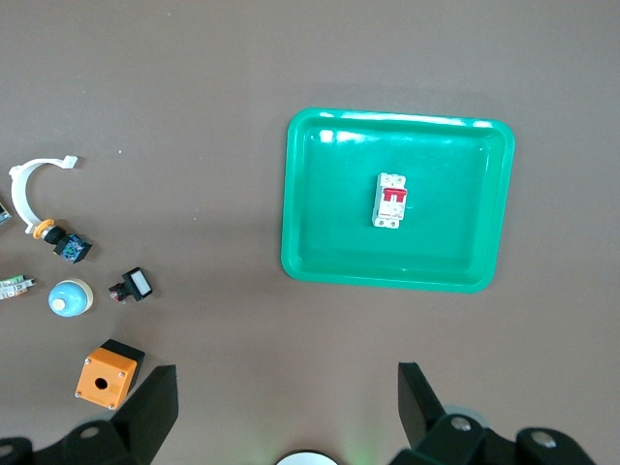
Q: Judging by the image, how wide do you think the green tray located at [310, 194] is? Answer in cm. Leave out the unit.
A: 33.4
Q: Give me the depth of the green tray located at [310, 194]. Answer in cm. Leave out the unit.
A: 59.2
